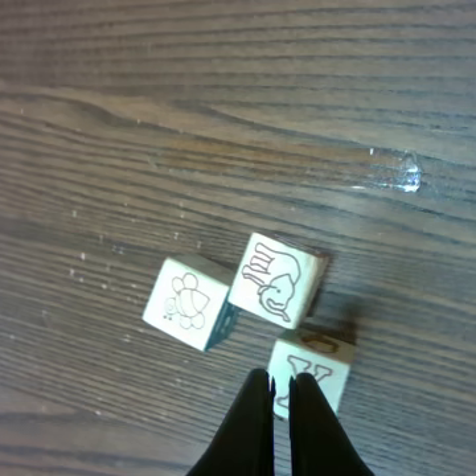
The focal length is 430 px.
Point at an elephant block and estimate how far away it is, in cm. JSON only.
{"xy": [279, 279], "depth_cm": 16.8}
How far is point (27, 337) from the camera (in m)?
0.23
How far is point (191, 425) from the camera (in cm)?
20.7
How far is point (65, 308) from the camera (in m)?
0.22
